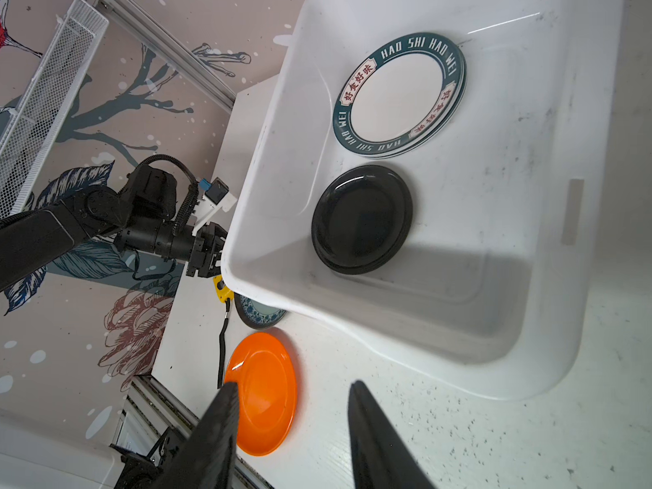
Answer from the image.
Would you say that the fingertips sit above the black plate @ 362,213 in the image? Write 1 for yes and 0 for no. 0.
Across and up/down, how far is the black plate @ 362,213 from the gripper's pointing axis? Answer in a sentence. Go 10.4 cm to the right and 7.1 cm down.
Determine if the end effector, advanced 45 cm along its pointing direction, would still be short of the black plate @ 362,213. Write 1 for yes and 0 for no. 0
